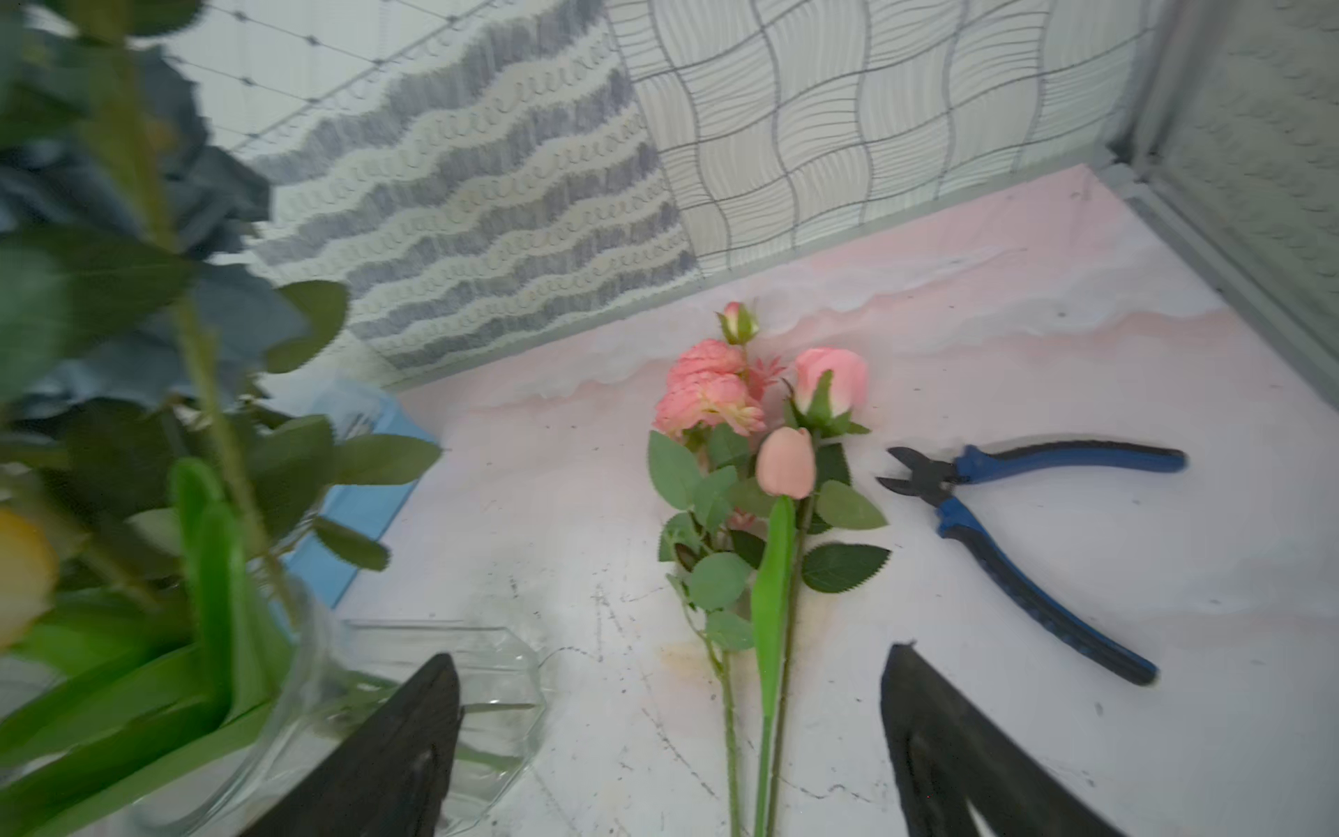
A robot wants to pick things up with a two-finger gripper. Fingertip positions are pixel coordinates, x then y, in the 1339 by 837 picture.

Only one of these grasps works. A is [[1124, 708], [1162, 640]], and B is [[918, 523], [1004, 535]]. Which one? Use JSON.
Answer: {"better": "B", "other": "off_balance"}

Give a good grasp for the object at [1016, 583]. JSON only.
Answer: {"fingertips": [[962, 580], [1003, 531]]}

